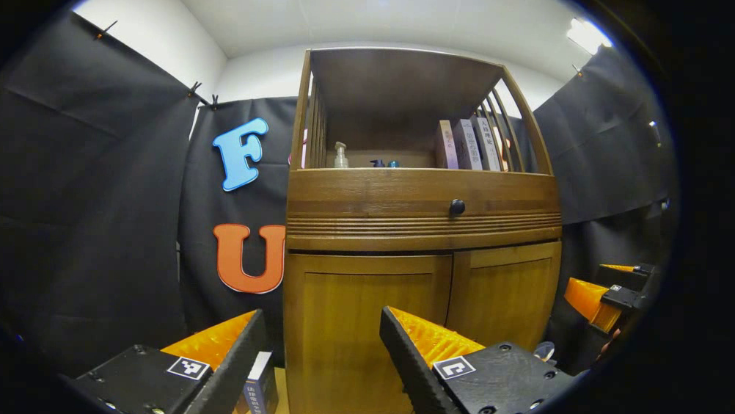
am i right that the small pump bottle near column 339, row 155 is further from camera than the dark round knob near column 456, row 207 Yes.
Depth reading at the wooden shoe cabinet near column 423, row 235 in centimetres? Around 36.5cm.
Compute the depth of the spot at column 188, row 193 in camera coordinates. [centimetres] Around 71.7cm.
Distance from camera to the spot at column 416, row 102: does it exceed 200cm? No.
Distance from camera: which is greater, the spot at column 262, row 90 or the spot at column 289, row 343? The spot at column 262, row 90.
